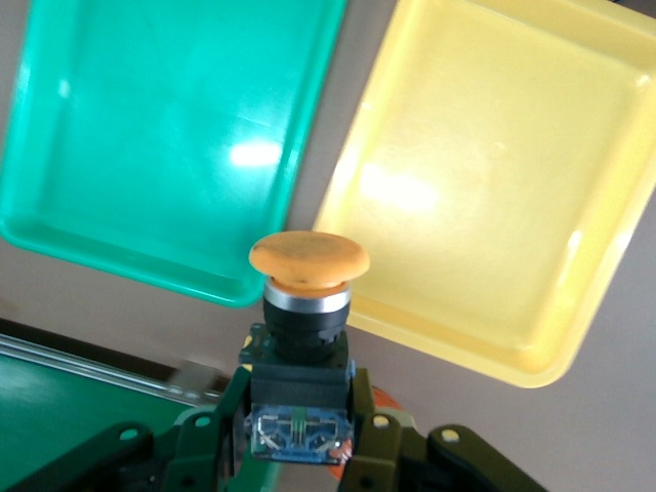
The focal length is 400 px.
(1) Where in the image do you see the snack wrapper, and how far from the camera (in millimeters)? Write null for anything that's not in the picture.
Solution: null
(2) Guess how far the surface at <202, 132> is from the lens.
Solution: around 366 millimeters
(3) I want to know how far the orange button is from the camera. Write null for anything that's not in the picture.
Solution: around 126 millimeters
